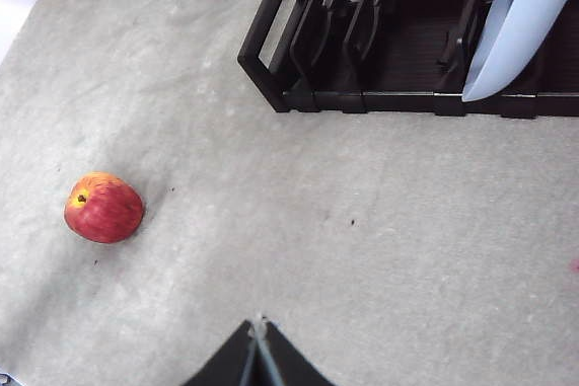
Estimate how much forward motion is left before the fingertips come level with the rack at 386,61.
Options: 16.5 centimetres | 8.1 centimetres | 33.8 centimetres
33.8 centimetres
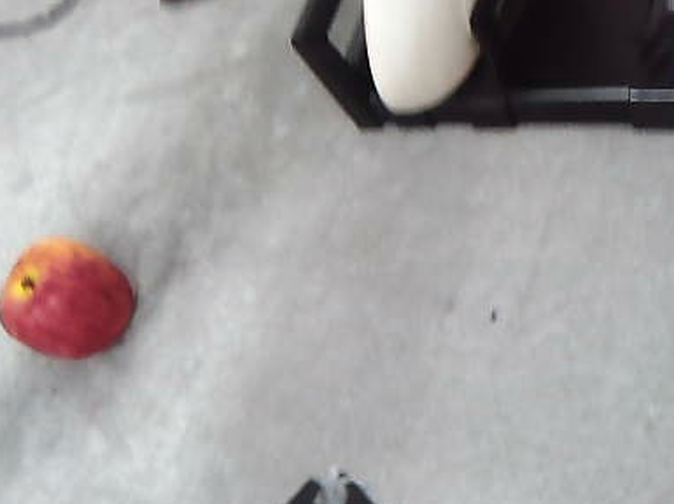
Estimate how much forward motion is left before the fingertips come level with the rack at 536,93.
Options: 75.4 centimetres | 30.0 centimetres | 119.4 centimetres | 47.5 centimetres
30.0 centimetres
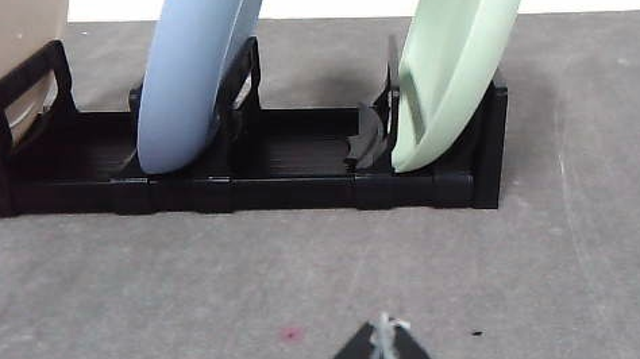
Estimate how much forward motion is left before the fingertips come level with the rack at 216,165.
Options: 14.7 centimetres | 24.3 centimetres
24.3 centimetres
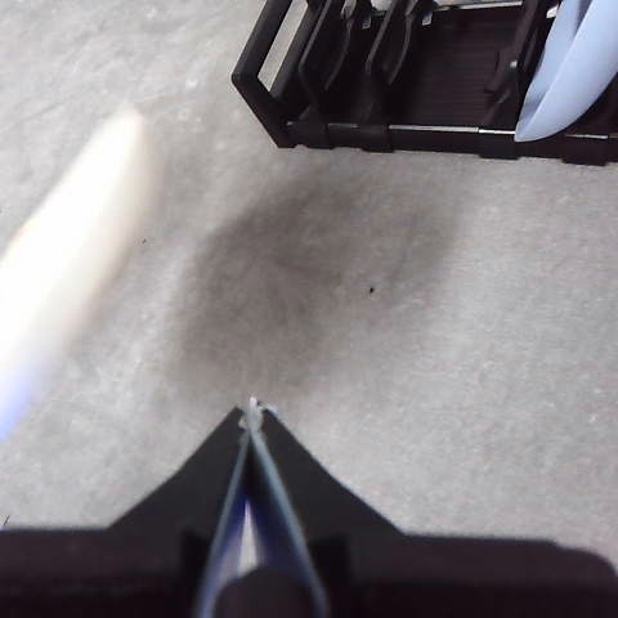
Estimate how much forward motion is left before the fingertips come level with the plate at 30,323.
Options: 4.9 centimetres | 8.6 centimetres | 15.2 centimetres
15.2 centimetres
